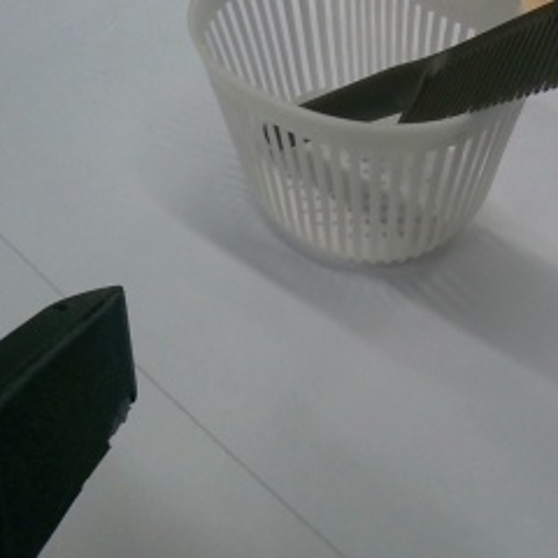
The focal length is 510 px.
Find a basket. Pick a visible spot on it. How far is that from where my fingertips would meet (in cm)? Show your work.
Where the fingertips would meet: at (373, 307), depth ≈ 11.2 cm
Basket: at (370, 189), depth ≈ 18.8 cm
Forward = object depth - fingertip depth = 18.8 - 11.2 = 7.6 cm
Right of the fingertips ≈ 0.5 cm
Down from the fingertips ≈ -3.9 cm
Distance = √(forward² + right² + down²) = √(7.6² + 0.5² + (-3.9)²) = 8.6 cm
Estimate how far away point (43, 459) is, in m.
0.065
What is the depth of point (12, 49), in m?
0.352
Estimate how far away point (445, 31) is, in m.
0.208
